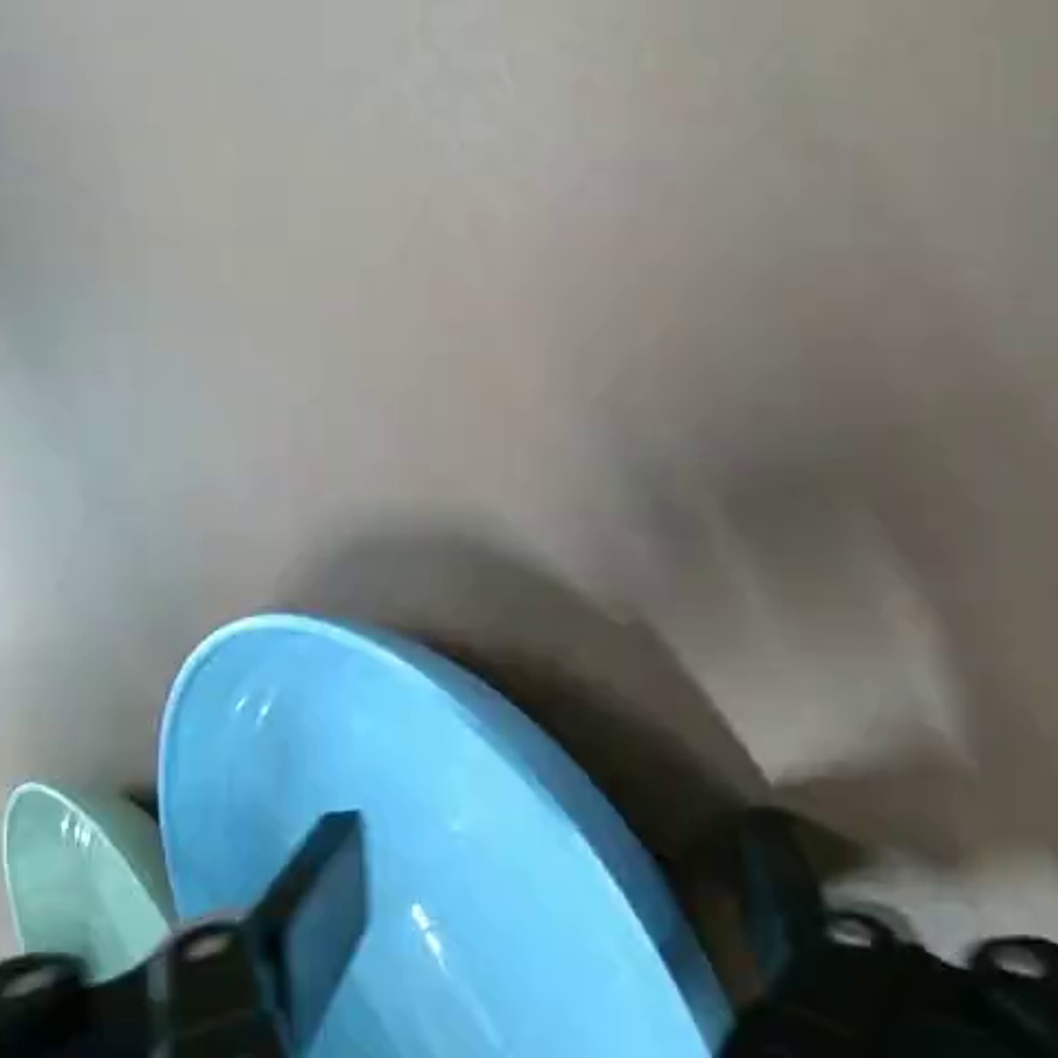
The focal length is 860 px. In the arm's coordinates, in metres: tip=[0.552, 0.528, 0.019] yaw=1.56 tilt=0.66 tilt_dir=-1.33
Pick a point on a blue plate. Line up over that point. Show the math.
Blue plate: at (530, 935)
Spot straight below the gripper: (618, 789)
Error right in the image ~ -0.018 m
Error up in the image ~ -0.038 m
Image right, in the arm's axes = (cos(yaw), sin(yaw)) = (cos(1.56), sin(1.56)) = (0.011, 1.000)
Image up, in the arm's axes = (-sin(yaw), cos(yaw)) = (-1.000, 0.011)
Move = error right * image right + error up * image up = -0.018 * (0.011, 1.000) + (-0.038) * (-1.000, 0.011) = (0.038, -0.018) m
New position = tip + move = (0.552, 0.528) + (0.038, -0.018) = (0.590, 0.510) m
Length of the move = sqrt(0.038**2 + (-0.018)**2) = 0.042 m
Lined up before moving (within 0.02 m)? 0.042 >= 0.02, so no
